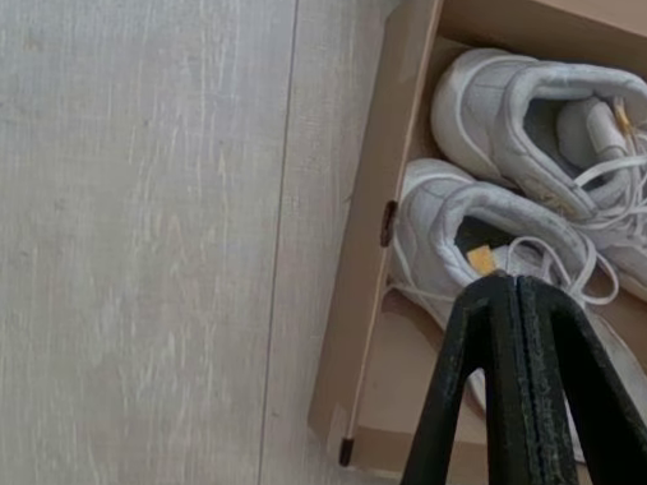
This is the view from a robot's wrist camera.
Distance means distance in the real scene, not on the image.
**Question:** I'm wondering how far point (110, 93) is from point (139, 460).
**Answer:** Around 0.269 m

**Question:** Let me check the distance from point (364, 24) to point (23, 79).
**Answer:** Around 0.247 m

**Question:** What depth would a depth sensor at the camera report for point (110, 93)?
**Answer:** Around 0.634 m

**Question:** Measure how far point (591, 13) and point (66, 161) are from each other.
**Answer:** Around 0.378 m

**Question:** From where this photo was taken, how far away is point (364, 24)?
**Answer:** Around 0.666 m

**Question:** From the camera, how far is point (23, 79)?
**Answer:** Around 0.624 m

**Question:** From where this photo was taken, how far away is point (494, 63)?
**Answer:** Around 0.612 m

